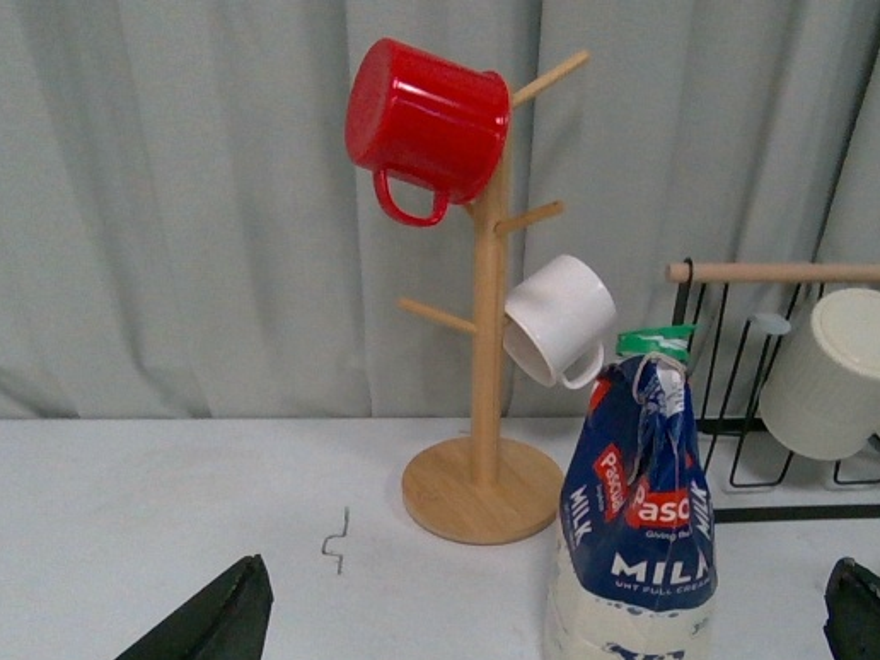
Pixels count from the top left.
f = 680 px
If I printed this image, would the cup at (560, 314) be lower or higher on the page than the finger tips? higher
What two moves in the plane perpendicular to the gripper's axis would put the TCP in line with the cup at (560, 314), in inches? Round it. right by 2 inches, down by 4 inches
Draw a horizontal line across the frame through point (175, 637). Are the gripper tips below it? no
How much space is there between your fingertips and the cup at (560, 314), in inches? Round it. 14 inches
